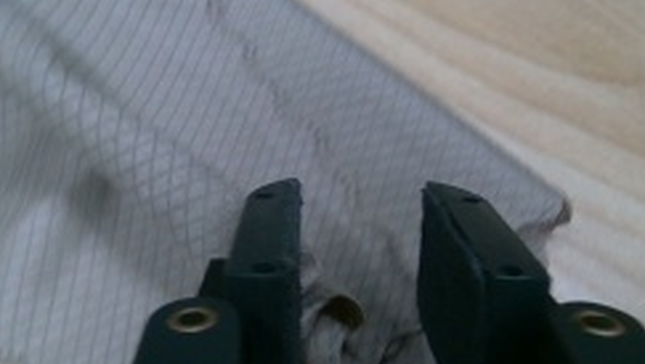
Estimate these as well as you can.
Please identify which of the surface at [593, 3] and the crumpled cloth at [86, 160] is nearest the camera.
=> crumpled cloth at [86, 160]
